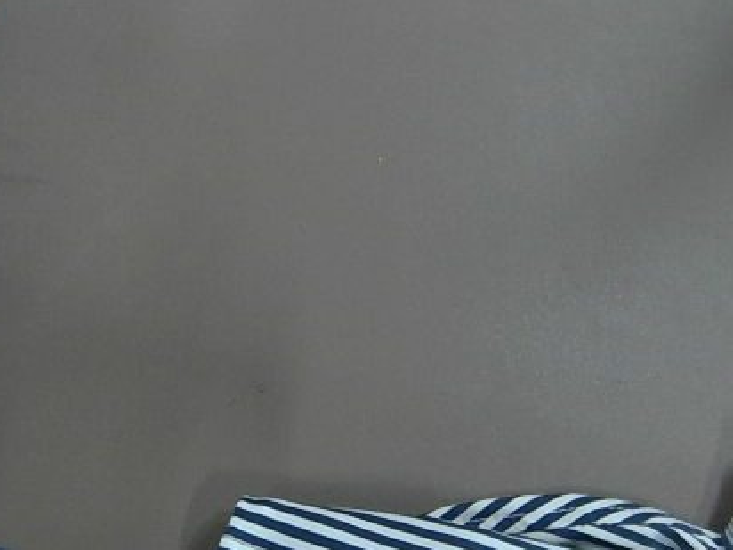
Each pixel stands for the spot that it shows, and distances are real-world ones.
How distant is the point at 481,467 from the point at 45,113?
0.633 ft

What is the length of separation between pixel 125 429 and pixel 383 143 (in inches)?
5.52

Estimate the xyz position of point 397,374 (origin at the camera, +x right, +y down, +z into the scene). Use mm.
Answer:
(10, 33, 280)

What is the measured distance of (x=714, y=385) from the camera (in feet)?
1.00

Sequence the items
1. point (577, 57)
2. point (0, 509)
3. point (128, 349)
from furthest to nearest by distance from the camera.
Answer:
point (577, 57)
point (128, 349)
point (0, 509)

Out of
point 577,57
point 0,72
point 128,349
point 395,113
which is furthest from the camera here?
point 577,57

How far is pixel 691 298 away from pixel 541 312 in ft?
0.20

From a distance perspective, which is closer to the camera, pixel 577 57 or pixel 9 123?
pixel 9 123

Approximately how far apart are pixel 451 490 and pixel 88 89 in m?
0.19

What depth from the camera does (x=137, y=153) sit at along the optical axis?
287 millimetres

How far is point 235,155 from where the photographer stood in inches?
11.64

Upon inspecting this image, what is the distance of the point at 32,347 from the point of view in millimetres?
254

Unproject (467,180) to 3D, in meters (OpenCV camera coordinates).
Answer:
(0.037, -0.035, 0.315)

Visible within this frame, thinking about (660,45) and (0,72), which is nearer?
(0,72)

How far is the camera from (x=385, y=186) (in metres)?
0.31

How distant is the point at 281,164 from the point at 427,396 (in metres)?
0.10

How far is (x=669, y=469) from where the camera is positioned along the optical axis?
0.29m

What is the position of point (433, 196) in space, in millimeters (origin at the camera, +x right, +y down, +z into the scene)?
(24, -29, 309)

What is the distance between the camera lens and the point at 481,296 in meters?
0.30

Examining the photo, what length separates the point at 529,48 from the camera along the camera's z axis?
345 mm

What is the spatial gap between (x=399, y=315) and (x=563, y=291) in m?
0.06

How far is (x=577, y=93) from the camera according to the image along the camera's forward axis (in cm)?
34.2
